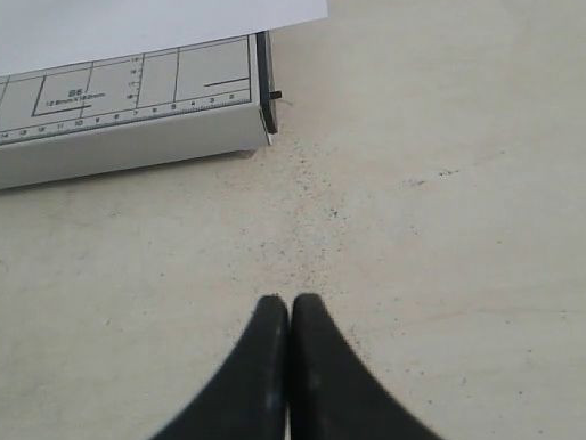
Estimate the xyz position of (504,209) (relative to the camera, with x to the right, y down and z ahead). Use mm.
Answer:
(96, -5, 256)

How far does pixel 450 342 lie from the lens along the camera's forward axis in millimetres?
228

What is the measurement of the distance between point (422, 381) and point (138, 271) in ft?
0.455

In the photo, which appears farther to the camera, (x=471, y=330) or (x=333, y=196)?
(x=333, y=196)

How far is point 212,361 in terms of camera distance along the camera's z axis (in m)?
0.240

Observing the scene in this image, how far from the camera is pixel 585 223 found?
24.6 centimetres

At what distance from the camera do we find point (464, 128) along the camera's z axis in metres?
0.286

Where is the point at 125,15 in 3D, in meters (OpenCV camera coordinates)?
(-0.101, -0.123, 0.333)

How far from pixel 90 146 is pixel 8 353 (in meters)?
0.104

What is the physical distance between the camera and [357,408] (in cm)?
7.7

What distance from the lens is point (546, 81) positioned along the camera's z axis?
0.964ft

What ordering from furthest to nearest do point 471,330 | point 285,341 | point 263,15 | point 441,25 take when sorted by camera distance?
1. point 441,25
2. point 263,15
3. point 471,330
4. point 285,341

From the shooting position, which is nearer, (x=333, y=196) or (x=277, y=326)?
(x=277, y=326)

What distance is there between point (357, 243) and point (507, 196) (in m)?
0.073

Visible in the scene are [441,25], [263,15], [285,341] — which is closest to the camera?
[285,341]

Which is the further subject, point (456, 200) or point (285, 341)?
point (456, 200)

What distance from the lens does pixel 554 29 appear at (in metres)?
0.314

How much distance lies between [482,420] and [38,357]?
0.188 metres

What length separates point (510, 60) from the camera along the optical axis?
307 millimetres

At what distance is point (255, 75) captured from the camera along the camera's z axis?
0.281 m

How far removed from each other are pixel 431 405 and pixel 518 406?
3.1cm

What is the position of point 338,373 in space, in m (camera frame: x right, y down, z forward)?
(0.007, 0.023, 0.086)

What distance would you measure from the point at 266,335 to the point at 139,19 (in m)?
0.282
